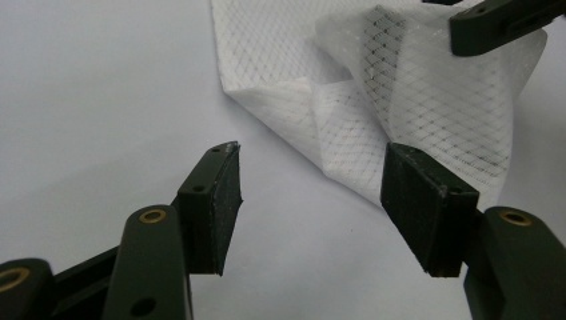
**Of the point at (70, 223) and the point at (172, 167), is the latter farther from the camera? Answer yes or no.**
Yes

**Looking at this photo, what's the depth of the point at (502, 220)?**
6.6 cm

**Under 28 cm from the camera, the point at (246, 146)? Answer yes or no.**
Yes

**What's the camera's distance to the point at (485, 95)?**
16.2 cm

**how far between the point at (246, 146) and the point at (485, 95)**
13.9 cm

